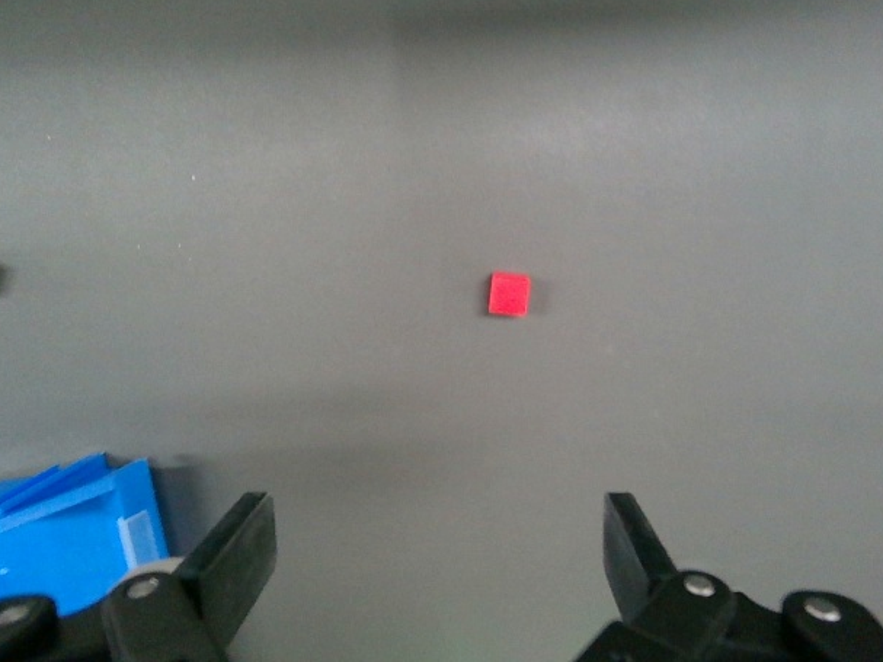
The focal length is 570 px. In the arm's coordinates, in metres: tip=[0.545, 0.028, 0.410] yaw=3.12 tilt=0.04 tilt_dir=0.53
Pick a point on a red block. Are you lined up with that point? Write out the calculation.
Red block: at (508, 287)
Where the gripper would land: (463, 317)
Gap right in the image ≈ 0.044 m
Gap up in the image ≈ 0.033 m
Image right, in the arm's axes = (cos(yaw), sin(yaw)) = (cos(3.12), sin(3.12)) = (-1.000, 0.022)
Image up, in the arm's axes = (-sin(yaw), cos(yaw)) = (-0.022, -1.000)
Move = gap right × image right + gap up × image up = 0.044 × (-1.000, 0.022) + 0.033 × (-0.022, -1.000) = (-0.045, -0.032) m
Goal = tip + move = (0.545, 0.028) + (-0.045, -0.032) = (0.500, -0.004) m
Distance to move = √((-0.045)² + (-0.032)²) = 0.055 m
Lined up (within 0.02 m)? 0.055 ≥ 0.02, so no
